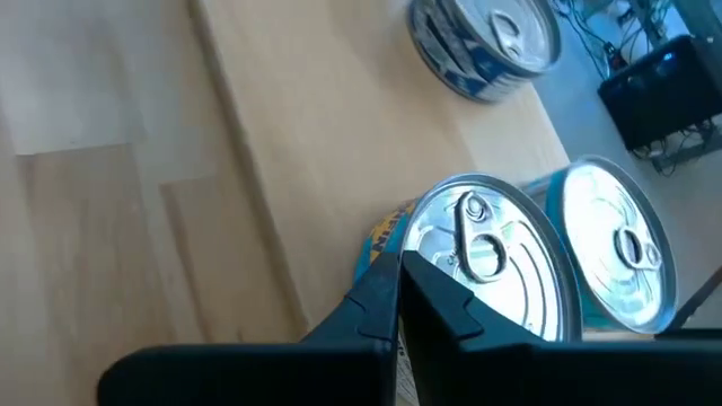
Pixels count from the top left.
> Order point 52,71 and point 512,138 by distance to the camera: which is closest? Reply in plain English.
Pretty sure it's point 52,71.
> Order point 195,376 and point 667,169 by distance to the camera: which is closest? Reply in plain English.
Pretty sure it's point 195,376.
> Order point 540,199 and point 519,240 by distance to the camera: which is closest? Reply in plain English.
Pretty sure it's point 519,240.
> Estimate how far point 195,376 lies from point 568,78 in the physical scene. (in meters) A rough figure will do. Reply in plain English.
About 2.57 metres apart.
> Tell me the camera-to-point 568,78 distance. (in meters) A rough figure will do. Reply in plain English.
Maybe 2.17 metres.
